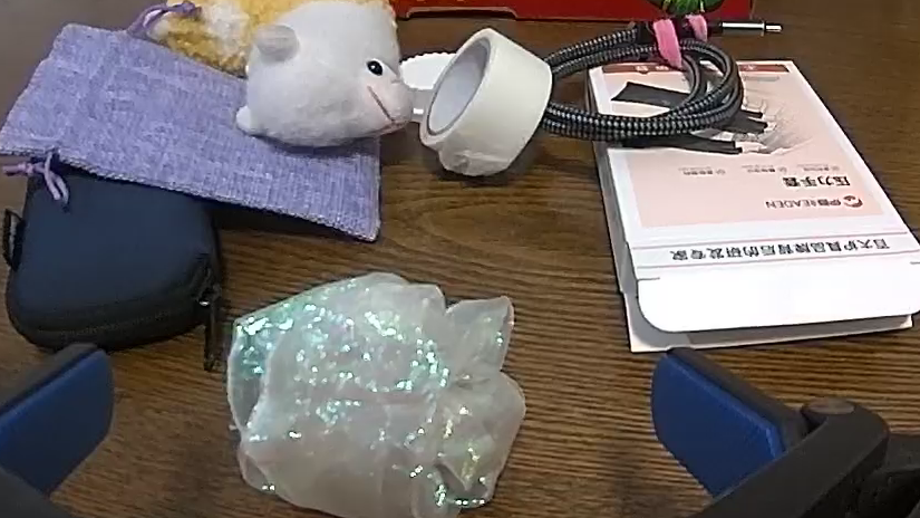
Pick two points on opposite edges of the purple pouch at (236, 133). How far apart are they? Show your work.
Real size ≈ 14.0 cm
Endpoints: (27, 86), (378, 166)
Size in the image = √((378 − 27)² + (166 − 86)²) = 360 px
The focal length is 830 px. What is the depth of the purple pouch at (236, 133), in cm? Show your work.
Depth = focal length × real size ÷ size in the image = 830 × 14.0 ÷ 360 = 32.3 cm
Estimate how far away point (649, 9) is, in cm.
42.9
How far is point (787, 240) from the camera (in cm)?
23.1
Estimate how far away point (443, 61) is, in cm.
38.1
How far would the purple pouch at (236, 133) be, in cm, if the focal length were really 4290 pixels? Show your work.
Depth = focal length × real size ÷ size in the image = 4290 × 14.0 ÷ 360 = 166.8 cm
